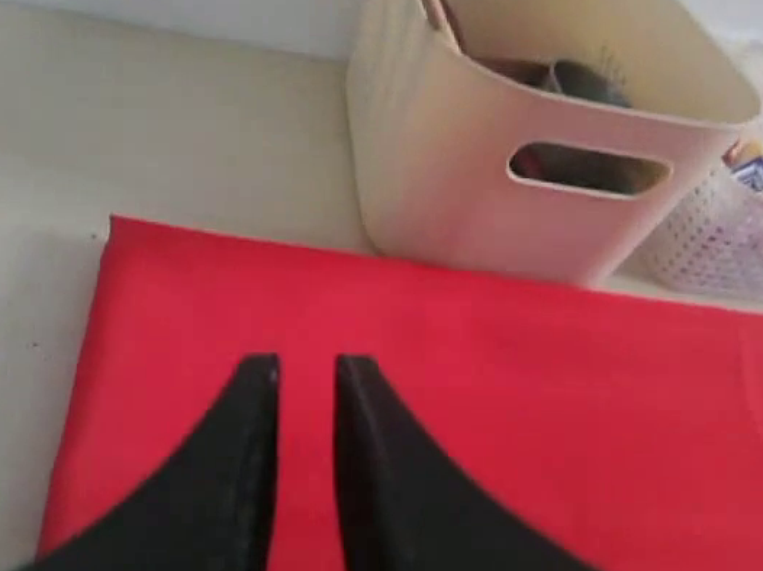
how far do I still have to push forward to be even with the cream bin near 498,147
21.8cm

left or right for the cream bin near 498,147
Right

